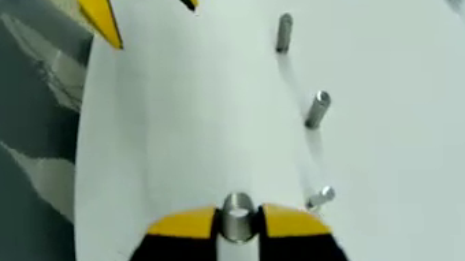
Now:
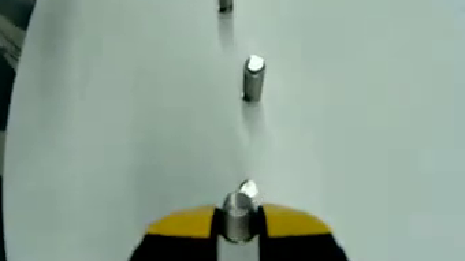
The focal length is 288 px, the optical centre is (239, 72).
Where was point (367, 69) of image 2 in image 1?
[397, 96]
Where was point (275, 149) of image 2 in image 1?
[330, 165]
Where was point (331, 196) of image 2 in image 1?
[376, 200]
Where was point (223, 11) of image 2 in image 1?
[279, 49]
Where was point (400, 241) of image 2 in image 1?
[431, 235]
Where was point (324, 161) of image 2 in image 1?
[369, 173]
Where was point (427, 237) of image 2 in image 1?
[452, 231]
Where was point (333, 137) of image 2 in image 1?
[374, 153]
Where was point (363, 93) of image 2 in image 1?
[395, 117]
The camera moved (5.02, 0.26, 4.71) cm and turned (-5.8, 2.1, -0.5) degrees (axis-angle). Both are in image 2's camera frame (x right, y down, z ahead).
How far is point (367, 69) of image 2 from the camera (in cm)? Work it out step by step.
In image 1: (397, 96)
Lens distortion: too large to triangulate
Depth by eye ≈ 26.4 cm
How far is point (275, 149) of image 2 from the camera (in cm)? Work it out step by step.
In image 1: (330, 165)
Lens distortion: too large to triangulate
Depth by eye ≈ 22.8 cm
